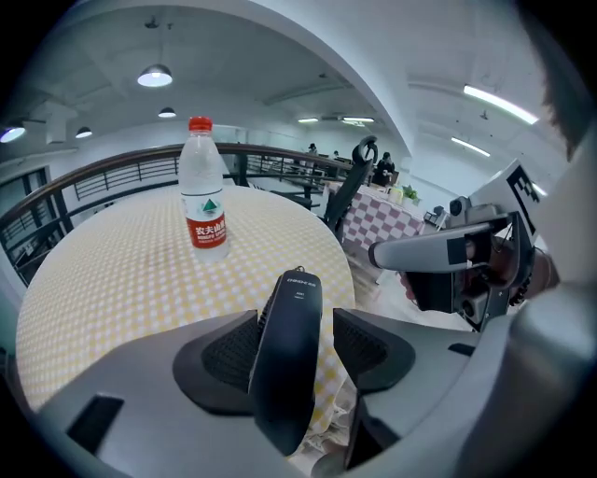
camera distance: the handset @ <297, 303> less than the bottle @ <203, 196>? Yep.
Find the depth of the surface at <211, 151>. 15.1 cm.
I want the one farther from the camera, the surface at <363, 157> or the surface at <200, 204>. The surface at <363, 157>.
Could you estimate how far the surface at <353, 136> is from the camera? 473.3 cm.
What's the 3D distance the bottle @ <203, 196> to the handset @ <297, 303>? 17.8 cm.
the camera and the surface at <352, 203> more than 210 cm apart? Nope.
